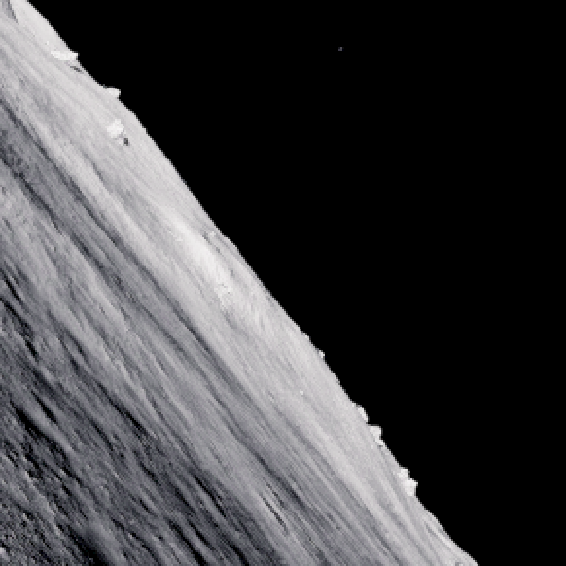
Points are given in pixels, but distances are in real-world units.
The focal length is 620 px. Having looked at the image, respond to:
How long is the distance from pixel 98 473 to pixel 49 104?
2456 inches

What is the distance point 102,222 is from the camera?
133ft

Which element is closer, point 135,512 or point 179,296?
point 135,512

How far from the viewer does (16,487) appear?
20.4 feet

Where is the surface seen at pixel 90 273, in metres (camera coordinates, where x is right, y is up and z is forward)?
(-7.40, 0.39, 22.68)

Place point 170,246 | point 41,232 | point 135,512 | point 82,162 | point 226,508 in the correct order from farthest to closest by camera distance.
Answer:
point 170,246, point 82,162, point 41,232, point 226,508, point 135,512

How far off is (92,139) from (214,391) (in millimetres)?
49761

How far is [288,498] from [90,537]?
2062 cm

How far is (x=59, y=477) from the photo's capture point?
7.48 m

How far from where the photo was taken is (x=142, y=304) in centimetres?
2960

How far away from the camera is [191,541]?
34.6ft

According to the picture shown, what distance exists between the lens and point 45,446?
786 cm

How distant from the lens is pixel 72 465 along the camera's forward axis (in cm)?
821

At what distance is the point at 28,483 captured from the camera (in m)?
6.56

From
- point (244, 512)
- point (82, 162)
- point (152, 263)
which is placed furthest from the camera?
point (82, 162)

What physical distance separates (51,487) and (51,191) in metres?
25.0

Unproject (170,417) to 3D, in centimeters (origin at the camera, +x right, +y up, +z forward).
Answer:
(-331, -383, 1738)

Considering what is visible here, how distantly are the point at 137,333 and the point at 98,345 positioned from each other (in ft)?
21.6

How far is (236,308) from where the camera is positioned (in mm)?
68094

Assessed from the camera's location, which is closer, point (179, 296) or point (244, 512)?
point (244, 512)

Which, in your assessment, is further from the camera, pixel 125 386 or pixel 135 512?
pixel 125 386

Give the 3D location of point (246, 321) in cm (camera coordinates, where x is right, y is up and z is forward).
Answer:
(-458, -426, 6839)

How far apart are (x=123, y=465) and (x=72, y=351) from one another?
3.79 meters
